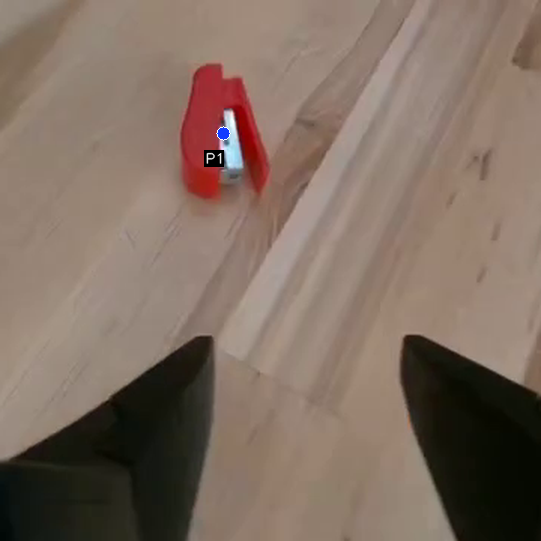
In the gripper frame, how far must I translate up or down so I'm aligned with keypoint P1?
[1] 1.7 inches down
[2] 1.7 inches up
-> 2
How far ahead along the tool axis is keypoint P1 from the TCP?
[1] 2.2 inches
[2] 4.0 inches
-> 1
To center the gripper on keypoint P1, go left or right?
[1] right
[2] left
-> 2
